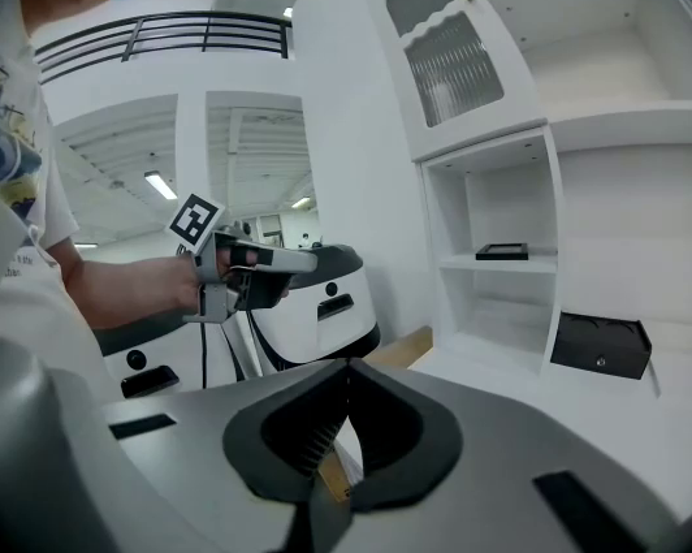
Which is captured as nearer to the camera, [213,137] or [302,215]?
[213,137]

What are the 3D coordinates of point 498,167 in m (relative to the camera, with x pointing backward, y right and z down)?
(-0.397, 0.406, -0.287)

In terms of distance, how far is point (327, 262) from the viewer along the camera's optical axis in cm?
72.9

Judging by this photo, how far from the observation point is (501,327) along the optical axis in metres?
0.48

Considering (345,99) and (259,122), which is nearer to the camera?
(345,99)

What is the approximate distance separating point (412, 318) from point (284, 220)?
3.61 m

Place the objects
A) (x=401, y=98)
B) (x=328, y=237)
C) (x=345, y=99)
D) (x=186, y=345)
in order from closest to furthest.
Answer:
(x=401, y=98) → (x=186, y=345) → (x=345, y=99) → (x=328, y=237)

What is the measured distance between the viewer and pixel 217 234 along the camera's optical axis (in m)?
0.20

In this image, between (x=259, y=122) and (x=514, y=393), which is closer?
(x=514, y=393)

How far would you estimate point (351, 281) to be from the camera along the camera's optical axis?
789mm

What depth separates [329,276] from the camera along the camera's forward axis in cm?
72.6

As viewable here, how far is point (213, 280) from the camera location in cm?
20.6

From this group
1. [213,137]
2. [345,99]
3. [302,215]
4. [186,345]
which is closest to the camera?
[186,345]

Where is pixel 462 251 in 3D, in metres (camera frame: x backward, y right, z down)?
(-0.499, 0.326, -0.067)

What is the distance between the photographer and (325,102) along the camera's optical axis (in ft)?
3.40

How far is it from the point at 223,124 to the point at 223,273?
8.027ft

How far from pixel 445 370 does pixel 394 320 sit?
60.3cm

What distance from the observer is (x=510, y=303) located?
494 millimetres

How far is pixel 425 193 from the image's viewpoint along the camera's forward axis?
41.7cm

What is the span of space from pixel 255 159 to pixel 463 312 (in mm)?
3336

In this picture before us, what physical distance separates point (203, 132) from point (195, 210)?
1414mm

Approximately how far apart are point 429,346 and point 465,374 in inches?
10.29

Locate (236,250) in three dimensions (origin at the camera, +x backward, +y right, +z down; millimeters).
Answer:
(-210, -127, -29)
